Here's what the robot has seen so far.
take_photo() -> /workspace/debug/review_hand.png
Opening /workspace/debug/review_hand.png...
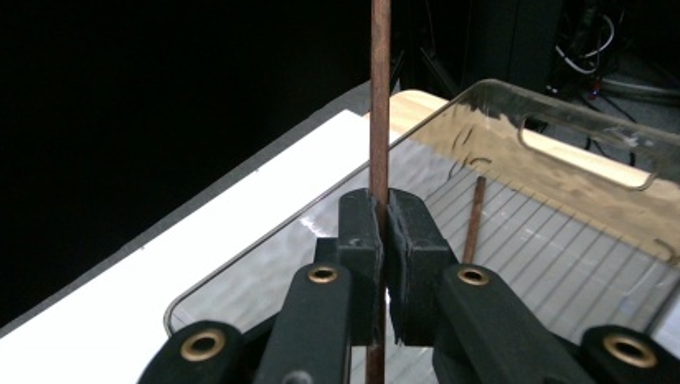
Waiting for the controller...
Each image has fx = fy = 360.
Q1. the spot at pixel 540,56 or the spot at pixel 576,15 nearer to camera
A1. the spot at pixel 540,56

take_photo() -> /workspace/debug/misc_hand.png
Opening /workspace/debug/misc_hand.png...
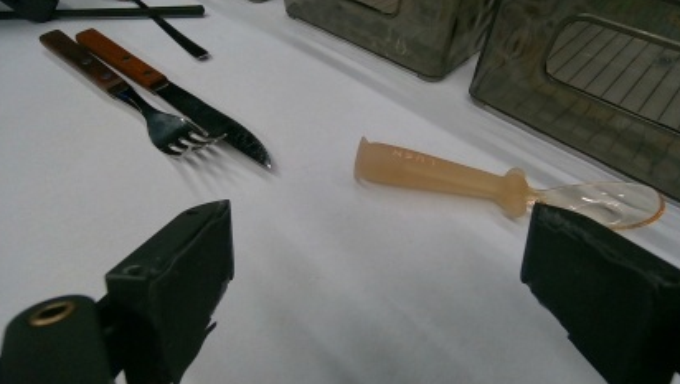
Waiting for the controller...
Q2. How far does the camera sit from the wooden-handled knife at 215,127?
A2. 195 millimetres

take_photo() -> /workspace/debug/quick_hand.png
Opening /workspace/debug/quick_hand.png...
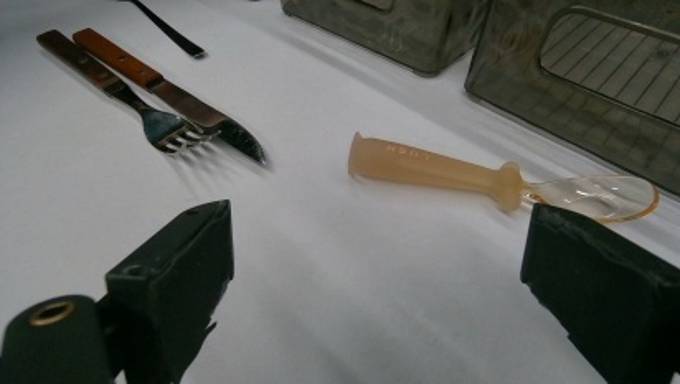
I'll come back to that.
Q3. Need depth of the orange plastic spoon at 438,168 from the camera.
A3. 166 millimetres

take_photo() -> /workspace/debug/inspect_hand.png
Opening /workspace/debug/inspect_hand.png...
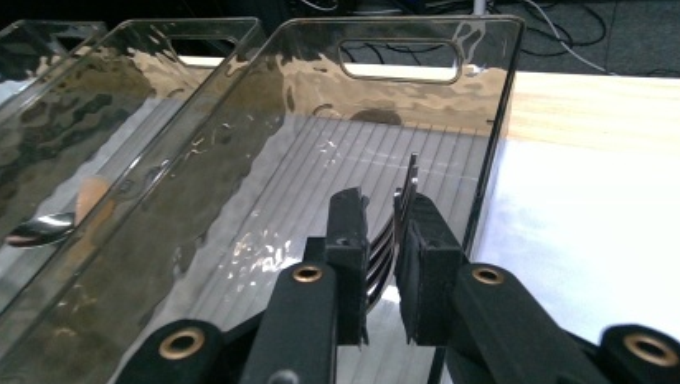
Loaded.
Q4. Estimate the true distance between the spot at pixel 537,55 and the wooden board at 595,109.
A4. 1165 millimetres

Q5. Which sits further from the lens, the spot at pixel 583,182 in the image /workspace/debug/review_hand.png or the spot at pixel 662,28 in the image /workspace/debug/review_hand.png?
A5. the spot at pixel 662,28 in the image /workspace/debug/review_hand.png

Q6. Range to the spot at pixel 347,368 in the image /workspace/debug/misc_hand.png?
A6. 122 millimetres

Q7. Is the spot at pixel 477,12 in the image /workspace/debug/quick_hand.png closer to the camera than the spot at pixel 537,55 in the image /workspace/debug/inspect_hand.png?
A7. yes

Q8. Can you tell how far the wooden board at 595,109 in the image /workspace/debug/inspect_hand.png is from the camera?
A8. 250 millimetres

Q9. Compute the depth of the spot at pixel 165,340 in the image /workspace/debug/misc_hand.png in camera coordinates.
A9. 62 millimetres

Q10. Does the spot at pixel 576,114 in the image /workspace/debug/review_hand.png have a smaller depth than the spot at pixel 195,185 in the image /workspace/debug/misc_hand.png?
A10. no

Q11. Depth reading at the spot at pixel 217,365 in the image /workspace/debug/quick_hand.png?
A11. 123 millimetres

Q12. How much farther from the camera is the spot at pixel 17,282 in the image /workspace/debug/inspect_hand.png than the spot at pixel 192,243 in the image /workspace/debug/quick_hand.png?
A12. 193 millimetres

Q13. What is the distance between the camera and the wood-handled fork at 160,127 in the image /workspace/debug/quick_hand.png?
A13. 199 millimetres

